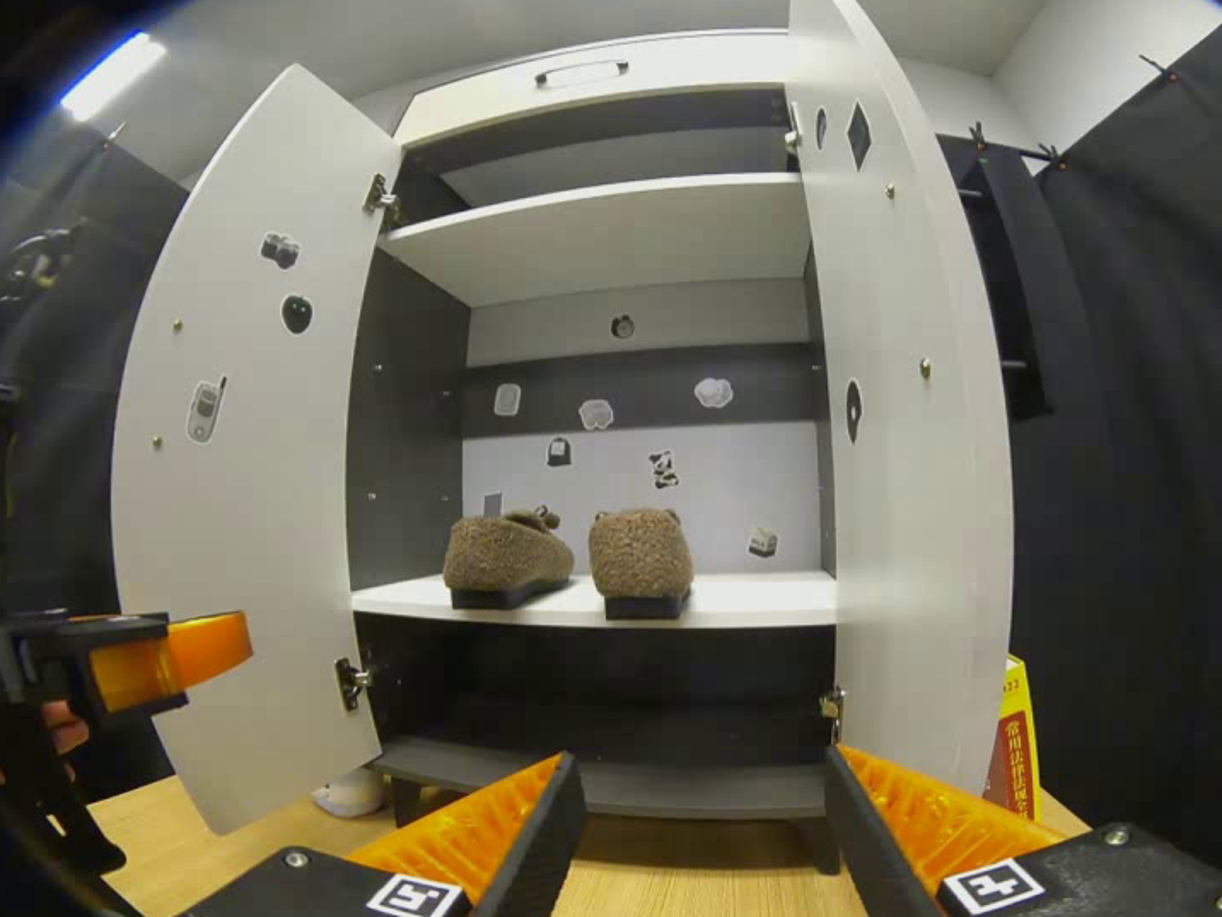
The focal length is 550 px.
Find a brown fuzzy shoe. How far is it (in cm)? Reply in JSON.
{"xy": [640, 549], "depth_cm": 38.8}
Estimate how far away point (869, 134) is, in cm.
21.3
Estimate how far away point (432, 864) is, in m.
0.080
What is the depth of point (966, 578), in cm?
17.2
